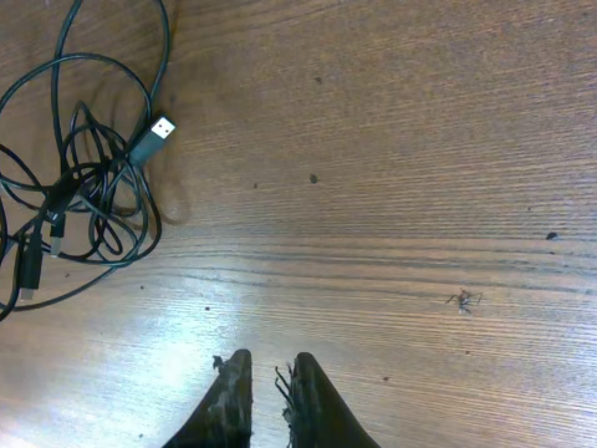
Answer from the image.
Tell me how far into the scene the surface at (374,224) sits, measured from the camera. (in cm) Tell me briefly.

24.8 cm or so.

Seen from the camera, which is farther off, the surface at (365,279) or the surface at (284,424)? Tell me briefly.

The surface at (284,424) is more distant.

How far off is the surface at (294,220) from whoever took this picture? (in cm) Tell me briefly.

It's roughly 27.0 cm from the lens.

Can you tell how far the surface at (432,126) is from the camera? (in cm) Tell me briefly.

Roughly 22.0 cm from the viewpoint.

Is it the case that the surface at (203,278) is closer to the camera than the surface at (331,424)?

no

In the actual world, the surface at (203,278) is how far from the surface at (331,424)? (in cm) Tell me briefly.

Roughly 27.0 cm in a straight line.

